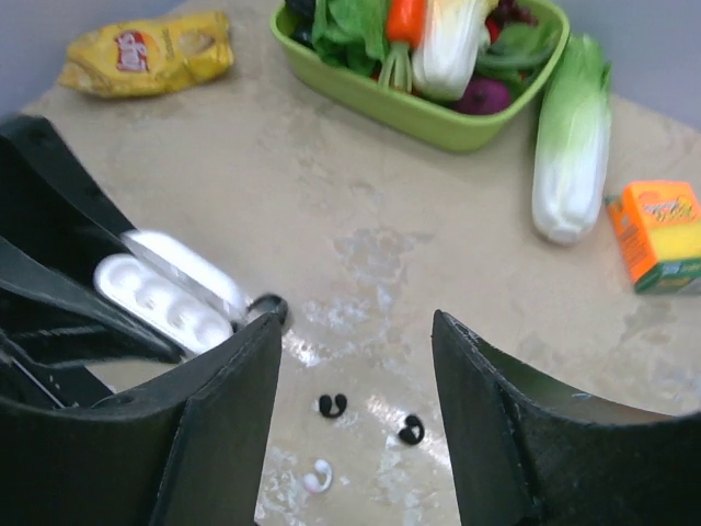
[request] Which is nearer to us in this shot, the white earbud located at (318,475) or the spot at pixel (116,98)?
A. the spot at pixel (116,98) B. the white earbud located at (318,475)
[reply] B.
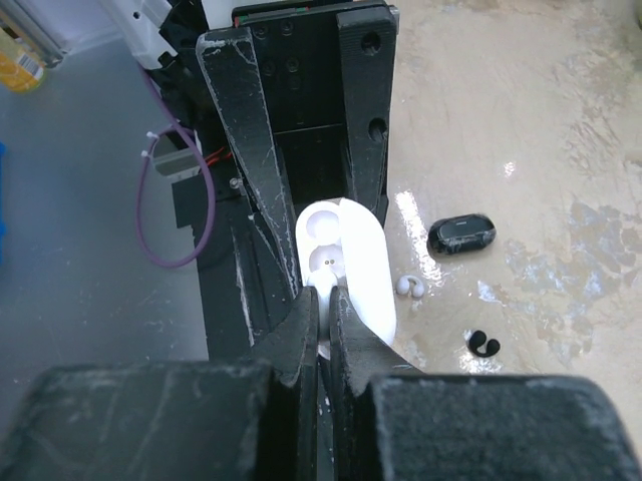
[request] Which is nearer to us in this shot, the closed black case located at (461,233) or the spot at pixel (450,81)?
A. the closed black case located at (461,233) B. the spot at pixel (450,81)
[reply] A.
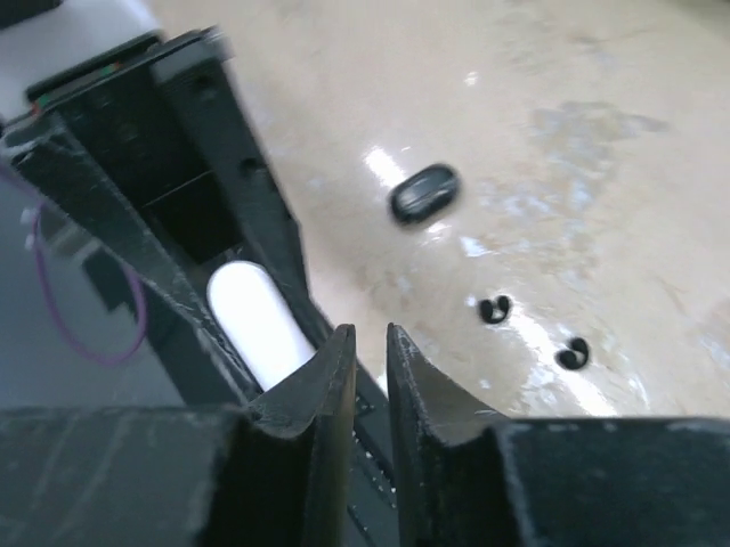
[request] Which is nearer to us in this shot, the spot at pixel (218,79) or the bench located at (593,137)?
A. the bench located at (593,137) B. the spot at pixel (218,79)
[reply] B.
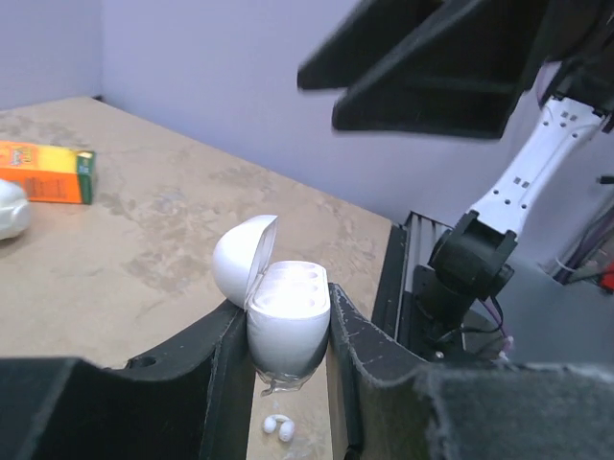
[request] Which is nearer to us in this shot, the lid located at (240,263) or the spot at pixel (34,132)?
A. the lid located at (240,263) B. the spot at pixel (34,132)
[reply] A.
